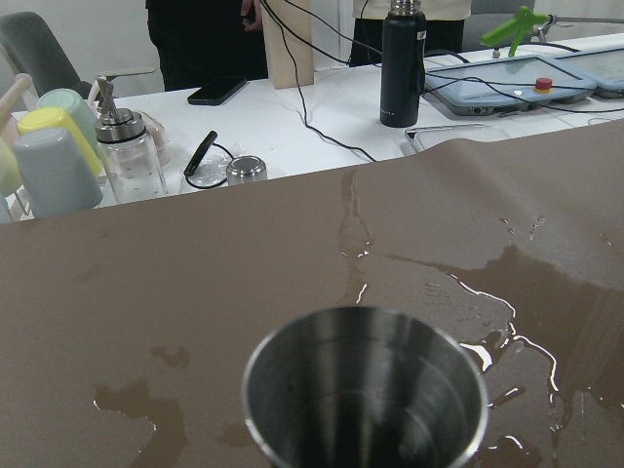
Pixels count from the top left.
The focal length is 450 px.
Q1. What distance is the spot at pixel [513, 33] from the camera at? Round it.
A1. 109 cm.

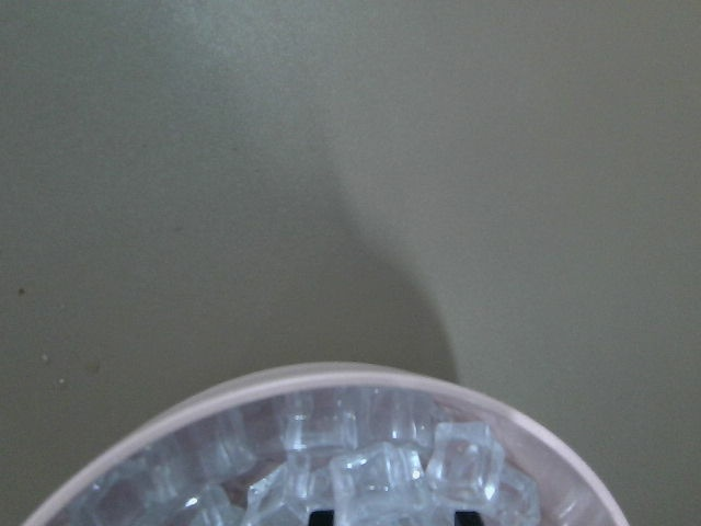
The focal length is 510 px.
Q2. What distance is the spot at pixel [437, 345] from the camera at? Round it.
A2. 24 cm.

